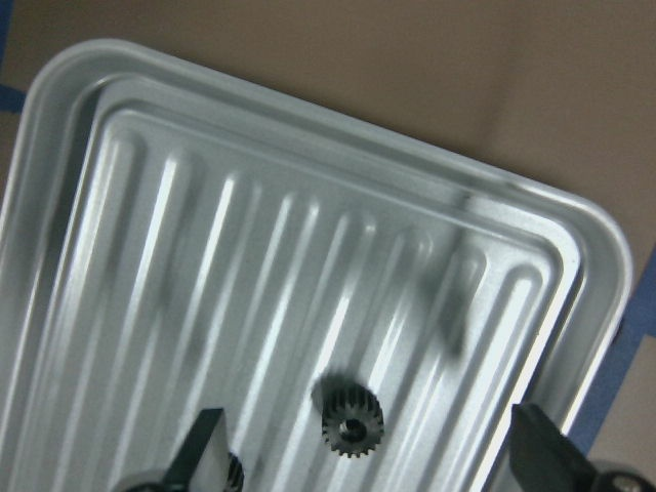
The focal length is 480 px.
What's the distance to point (100, 127) from the camera position? Roughly is fine.

~16 centimeters

how far is it point (464, 454) to point (620, 204)
Roughly is fine.

~11 centimeters

Depth to point (293, 417), please. Roughly is fine.

~18 centimeters

Distance from camera to point (14, 327): does it exceed 10 centimeters? Reply YES or NO.

YES

Checking: how far is point (622, 428) from my camera right now? Roughly is fine.

~18 centimeters

